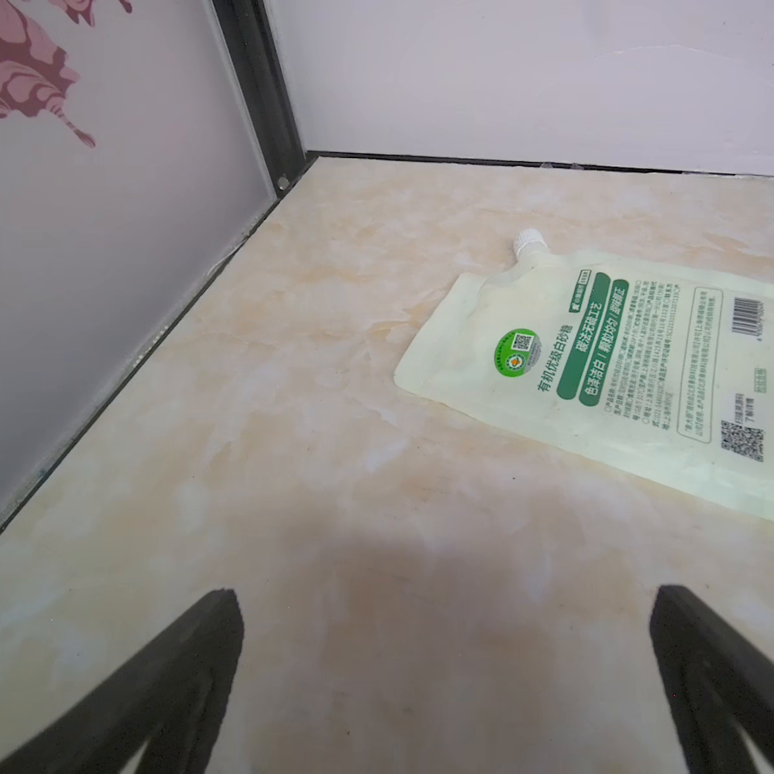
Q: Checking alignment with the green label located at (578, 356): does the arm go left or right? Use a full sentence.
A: Relative to the gripper, the green label located at (578, 356) is on the right.
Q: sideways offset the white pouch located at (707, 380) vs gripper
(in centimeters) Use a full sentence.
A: The side-to-side move that centers the gripper on the white pouch located at (707, 380) is 12.9 centimeters to the right.
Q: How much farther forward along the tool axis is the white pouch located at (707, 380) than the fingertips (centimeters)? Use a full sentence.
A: The remaining forward travel before the fingers are even with the white pouch located at (707, 380) is 11.8 centimeters.
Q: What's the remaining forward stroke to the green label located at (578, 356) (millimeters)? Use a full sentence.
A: Along the gripper's pointing direction, the green label located at (578, 356) lies ahead of the fingertips by 135 millimeters.
